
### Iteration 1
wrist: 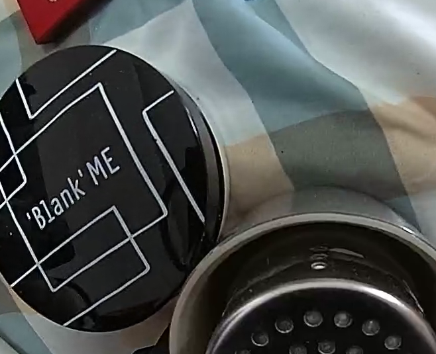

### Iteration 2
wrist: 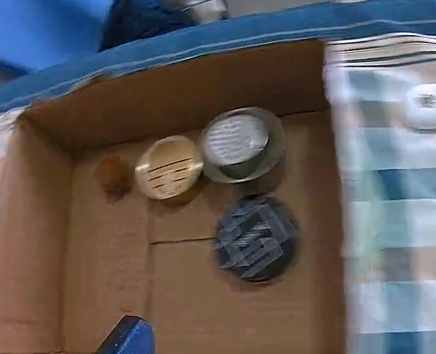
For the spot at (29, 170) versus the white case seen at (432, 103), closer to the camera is the white case seen at (432, 103).
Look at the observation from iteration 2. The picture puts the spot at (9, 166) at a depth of 397 millimetres.
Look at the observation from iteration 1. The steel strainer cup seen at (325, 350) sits 69 millimetres from the camera.
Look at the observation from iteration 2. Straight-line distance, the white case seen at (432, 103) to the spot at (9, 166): 431 millimetres.
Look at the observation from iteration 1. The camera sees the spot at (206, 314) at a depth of 90 millimetres.
